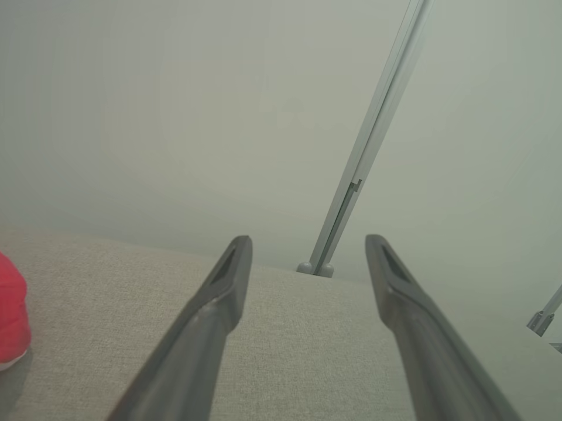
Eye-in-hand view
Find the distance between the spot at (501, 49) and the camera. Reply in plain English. From the lens, the spot at (501, 49) is about 25.9 inches away.
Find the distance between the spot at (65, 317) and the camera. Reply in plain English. From the lens, the spot at (65, 317) is about 10.7 inches away.
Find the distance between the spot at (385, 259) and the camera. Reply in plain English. From the lens, the spot at (385, 259) is about 3.5 inches away.
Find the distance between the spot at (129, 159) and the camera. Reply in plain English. From the lens, the spot at (129, 159) is about 25.4 inches away.
